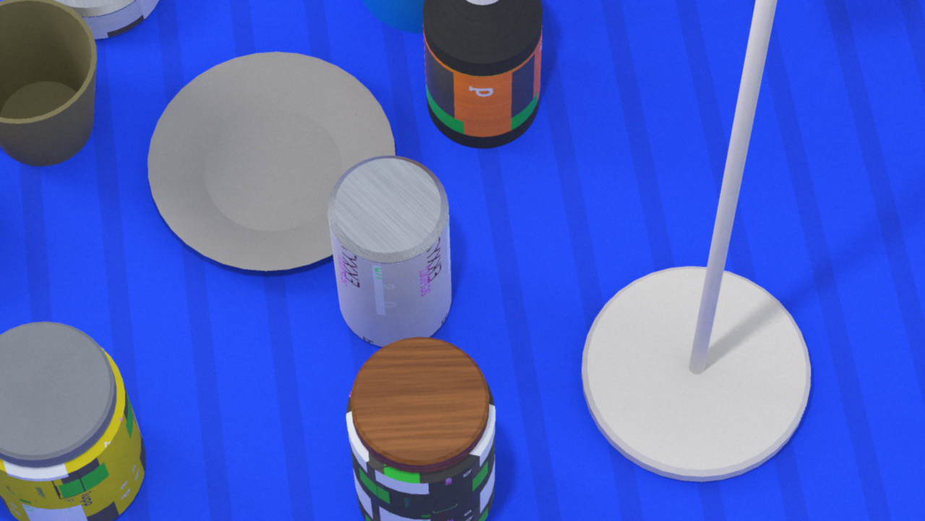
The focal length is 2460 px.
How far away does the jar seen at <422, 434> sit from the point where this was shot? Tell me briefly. The camera is separated from the jar seen at <422, 434> by 4.2 ft.
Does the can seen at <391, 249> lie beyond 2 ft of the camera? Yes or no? yes
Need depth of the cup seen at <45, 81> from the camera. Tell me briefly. The camera is separated from the cup seen at <45, 81> by 5.0 ft.
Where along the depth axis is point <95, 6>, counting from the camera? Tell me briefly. Measured from the camera, point <95, 6> is 4.9 ft away.
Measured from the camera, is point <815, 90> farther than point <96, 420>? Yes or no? yes
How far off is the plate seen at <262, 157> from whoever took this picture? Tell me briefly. From the lens, the plate seen at <262, 157> is about 4.9 ft away.
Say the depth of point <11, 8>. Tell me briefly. Looking through the camera, point <11, 8> is about 4.8 ft away.
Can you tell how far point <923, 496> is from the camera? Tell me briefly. The depth of point <923, 496> is 4.6 ft.
